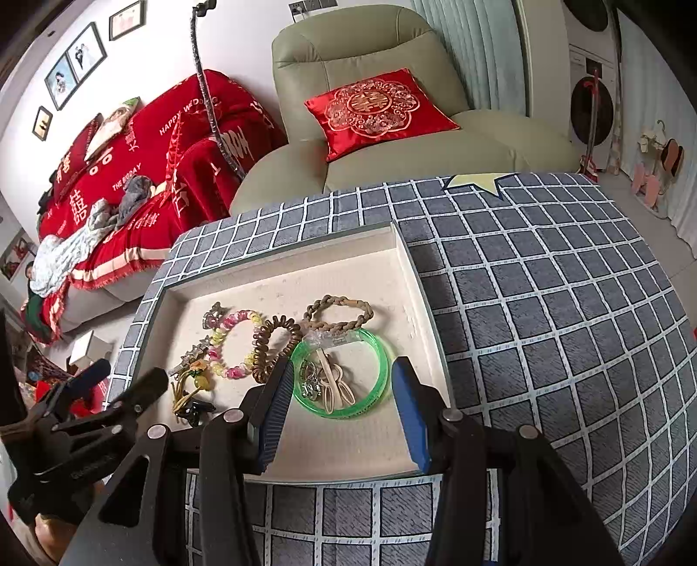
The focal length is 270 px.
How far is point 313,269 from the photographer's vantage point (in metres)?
0.280

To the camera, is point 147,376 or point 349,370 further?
point 349,370

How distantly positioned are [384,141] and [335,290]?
61.3 centimetres

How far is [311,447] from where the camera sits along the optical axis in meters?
0.170

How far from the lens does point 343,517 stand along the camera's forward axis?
0.441 feet

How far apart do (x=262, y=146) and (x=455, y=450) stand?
4.440 ft

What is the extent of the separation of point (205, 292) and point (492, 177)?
1.367ft

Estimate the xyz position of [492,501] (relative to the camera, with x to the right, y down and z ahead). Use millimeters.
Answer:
(97, 131, 114)

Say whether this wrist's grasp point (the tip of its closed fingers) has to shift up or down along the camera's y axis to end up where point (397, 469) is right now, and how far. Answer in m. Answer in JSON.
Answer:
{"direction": "down", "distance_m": 0.077}

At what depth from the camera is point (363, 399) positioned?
18.3 centimetres

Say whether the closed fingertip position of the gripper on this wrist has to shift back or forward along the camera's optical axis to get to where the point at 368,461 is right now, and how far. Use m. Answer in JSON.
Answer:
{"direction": "forward", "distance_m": 0.026}

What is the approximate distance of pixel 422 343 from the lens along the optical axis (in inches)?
7.86

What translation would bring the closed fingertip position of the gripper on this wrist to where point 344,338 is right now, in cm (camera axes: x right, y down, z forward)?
(0.2, -0.4, 8.2)

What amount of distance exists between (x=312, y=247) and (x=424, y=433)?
0.221 meters

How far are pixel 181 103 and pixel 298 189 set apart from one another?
1152 millimetres

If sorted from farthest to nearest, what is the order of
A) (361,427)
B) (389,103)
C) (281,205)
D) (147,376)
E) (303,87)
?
(303,87)
(389,103)
(281,205)
(361,427)
(147,376)

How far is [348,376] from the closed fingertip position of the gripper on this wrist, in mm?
72

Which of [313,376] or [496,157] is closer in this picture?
[313,376]

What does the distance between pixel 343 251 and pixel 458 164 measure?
0.447m

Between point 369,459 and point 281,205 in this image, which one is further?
point 281,205

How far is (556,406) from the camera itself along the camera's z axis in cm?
13.6

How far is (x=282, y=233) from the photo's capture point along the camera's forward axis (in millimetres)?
344

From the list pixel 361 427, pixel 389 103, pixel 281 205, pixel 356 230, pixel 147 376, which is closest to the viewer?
pixel 147 376

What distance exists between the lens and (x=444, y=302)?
0.218 meters

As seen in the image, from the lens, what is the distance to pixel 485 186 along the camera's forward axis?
12.01 inches

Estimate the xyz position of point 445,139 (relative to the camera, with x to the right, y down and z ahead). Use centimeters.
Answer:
(28.1, -42.7, 59.3)

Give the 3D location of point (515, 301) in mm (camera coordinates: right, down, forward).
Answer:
(151, 4, 197)
